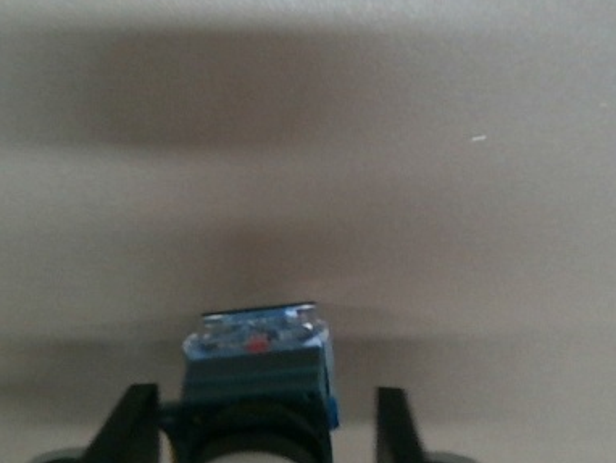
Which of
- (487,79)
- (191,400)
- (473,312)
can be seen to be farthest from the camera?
(473,312)

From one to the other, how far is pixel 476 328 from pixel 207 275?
0.077 metres

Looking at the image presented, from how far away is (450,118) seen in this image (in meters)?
0.158

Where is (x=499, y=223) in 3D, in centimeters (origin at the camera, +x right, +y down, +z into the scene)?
(5.1, -0.2, 16.8)

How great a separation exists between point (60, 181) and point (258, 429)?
8.2 centimetres

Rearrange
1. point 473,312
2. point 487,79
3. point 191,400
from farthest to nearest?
point 473,312
point 487,79
point 191,400

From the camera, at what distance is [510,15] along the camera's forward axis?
15.0 cm

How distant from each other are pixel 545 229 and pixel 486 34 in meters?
0.055

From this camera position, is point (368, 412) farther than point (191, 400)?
Yes

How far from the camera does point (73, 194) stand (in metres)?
0.159

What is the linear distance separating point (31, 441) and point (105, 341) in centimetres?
3.9

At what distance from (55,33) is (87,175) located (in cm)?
3.5

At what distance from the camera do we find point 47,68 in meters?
0.149

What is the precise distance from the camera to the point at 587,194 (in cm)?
16.6

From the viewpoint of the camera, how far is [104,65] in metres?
0.149

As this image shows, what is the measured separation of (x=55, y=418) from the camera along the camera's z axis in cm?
18.0

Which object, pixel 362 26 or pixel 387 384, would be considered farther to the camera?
pixel 387 384

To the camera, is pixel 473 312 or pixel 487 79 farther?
pixel 473 312

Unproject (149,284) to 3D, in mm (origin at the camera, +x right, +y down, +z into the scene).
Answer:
(-42, 14, 168)

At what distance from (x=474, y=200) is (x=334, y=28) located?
0.191 ft

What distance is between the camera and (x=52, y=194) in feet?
0.522

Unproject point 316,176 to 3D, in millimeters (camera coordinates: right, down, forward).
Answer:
(2, -14, 161)

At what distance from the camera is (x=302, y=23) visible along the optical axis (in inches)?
5.85
